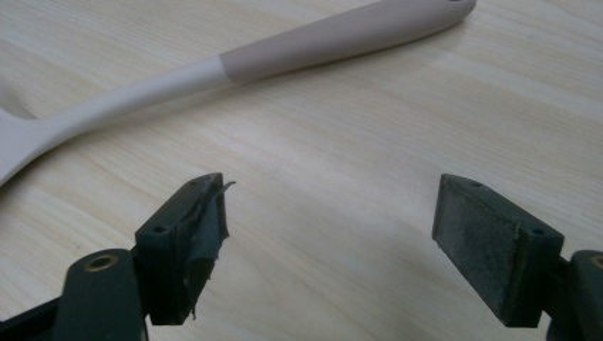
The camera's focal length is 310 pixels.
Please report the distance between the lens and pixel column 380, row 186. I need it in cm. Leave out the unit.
13.5
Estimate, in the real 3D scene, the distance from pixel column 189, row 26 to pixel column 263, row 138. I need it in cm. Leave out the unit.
8.8
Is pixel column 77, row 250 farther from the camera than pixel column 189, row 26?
Nope
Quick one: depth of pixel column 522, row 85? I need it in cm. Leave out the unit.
14.3
